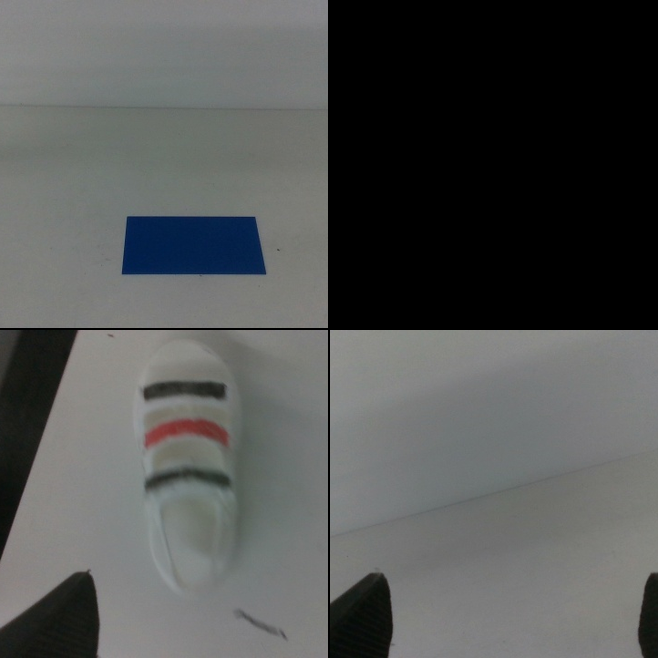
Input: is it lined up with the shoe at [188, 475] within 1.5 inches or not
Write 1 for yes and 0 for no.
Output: 1
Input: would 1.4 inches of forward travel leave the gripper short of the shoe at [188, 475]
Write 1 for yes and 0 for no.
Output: 1
